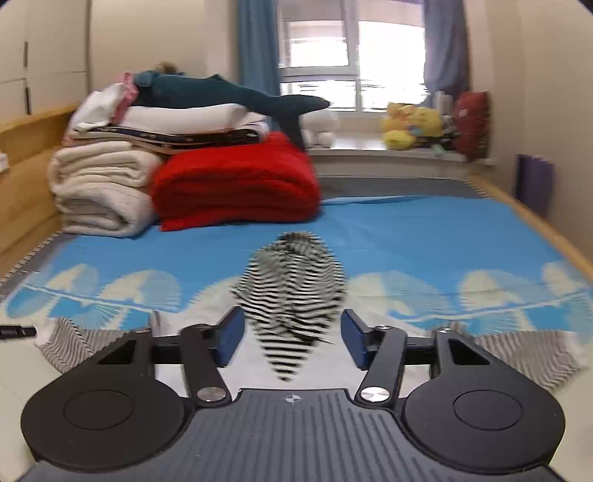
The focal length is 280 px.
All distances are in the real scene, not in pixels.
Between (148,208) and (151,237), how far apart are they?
105 millimetres

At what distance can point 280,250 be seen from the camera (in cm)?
67.3

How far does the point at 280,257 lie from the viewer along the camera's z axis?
2.148ft

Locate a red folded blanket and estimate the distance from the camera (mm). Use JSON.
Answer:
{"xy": [237, 185], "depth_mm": 819}

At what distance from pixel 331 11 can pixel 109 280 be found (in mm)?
2305

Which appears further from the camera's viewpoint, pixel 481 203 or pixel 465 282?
pixel 481 203

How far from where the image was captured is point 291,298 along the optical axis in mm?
545

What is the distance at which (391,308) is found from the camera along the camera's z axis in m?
0.539

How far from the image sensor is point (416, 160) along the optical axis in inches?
49.34

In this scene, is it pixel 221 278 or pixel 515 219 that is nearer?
pixel 221 278

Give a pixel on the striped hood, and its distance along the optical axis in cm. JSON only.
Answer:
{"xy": [295, 289], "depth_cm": 56.8}

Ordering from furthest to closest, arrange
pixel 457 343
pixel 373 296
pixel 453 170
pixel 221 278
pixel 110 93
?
1. pixel 453 170
2. pixel 110 93
3. pixel 221 278
4. pixel 373 296
5. pixel 457 343

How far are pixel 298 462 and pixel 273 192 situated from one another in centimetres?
82.7

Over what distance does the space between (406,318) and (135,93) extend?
1180mm

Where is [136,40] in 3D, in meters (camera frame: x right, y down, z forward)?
(-0.845, -1.111, 0.976)

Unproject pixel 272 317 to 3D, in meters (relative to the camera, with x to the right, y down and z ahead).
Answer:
(-0.040, 0.129, 0.506)

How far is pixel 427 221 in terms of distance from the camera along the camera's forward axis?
0.869 m

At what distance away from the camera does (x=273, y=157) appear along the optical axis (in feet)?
2.769

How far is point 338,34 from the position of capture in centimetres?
166.7
